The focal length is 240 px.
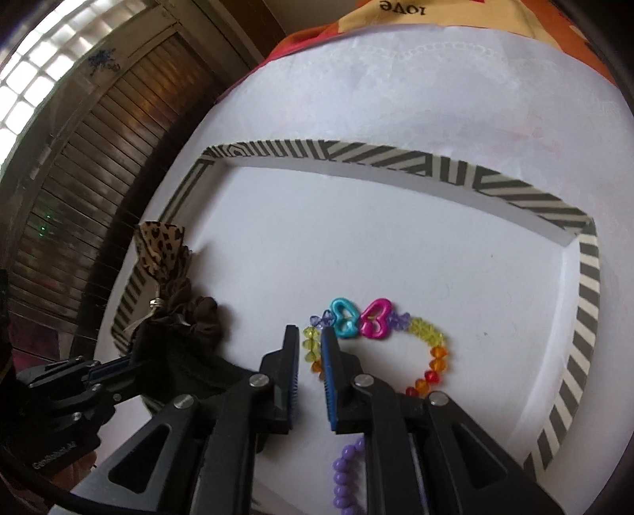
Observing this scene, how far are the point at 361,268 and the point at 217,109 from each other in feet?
1.106

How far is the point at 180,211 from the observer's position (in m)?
0.221

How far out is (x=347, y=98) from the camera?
0.173 metres

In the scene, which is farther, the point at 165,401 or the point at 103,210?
the point at 103,210

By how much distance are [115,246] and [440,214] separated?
0.496 m

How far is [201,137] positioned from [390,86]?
276 mm

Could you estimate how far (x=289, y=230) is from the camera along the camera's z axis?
0.173m

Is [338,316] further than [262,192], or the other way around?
[262,192]

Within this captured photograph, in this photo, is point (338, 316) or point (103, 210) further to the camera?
point (103, 210)

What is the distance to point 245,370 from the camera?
134 millimetres

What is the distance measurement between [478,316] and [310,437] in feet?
0.377

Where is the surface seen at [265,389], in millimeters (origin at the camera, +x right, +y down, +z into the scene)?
(-14, 40, 74)

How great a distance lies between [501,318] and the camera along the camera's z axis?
0.316 ft

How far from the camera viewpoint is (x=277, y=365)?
0.091 meters

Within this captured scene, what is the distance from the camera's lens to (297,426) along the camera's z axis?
122 millimetres

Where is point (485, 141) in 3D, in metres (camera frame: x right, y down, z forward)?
(0.126, -0.091, 0.117)

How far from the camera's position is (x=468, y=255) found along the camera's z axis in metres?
0.115
